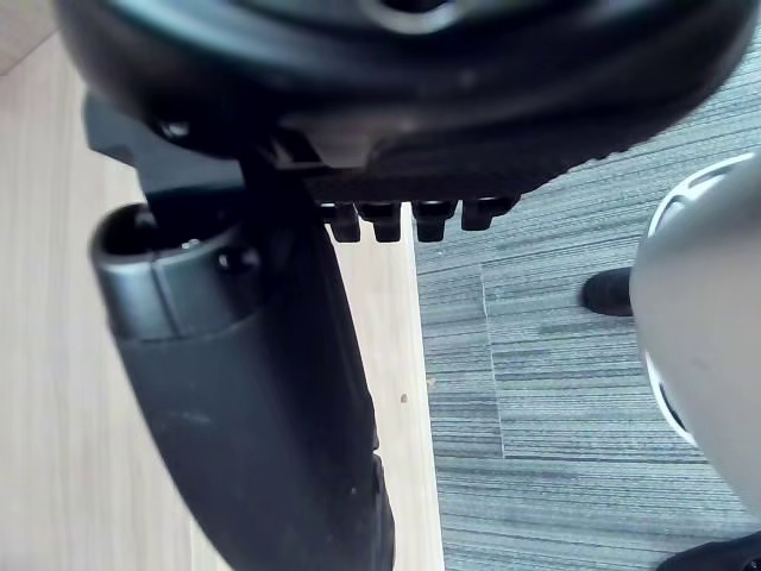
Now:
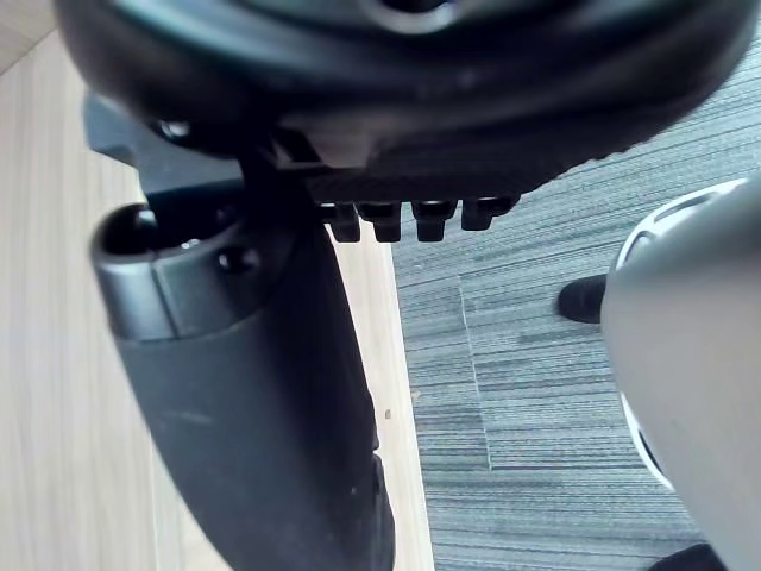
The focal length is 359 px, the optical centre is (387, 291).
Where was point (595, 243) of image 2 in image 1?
[623, 234]
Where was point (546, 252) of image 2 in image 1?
[572, 243]
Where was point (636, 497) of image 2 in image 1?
[651, 492]
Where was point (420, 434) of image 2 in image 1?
[434, 420]
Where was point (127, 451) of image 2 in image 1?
hidden
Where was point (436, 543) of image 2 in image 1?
[446, 527]
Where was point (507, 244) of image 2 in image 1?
[532, 233]
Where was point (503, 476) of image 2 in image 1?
[516, 465]
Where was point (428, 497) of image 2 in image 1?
[440, 482]
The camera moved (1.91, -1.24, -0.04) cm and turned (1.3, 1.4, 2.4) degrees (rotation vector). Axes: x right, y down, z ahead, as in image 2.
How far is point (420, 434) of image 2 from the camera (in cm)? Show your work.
Same point in image 1: (434, 420)
Lens distortion: small
Corrected for the turn = (434, 420) rotated by (-1.3, -1.4, -2.4) degrees = (431, 427)
Parallax in x = 431 - 420 = 11 px
Pixels from centre = 431 - 387 = 44 px
Depth = (focal length · move right - pixels from centre · move ahead) / parallax = (359 · 1.91 - 44 · (-0.04)) / 11 = (685.69 - (-1.76)) / 11 = 687.45 / 11 = 62.5 cm
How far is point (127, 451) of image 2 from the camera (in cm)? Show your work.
Same point in image 1: hidden, so can't triangulate
Depth by eye ≈ 24.2 cm
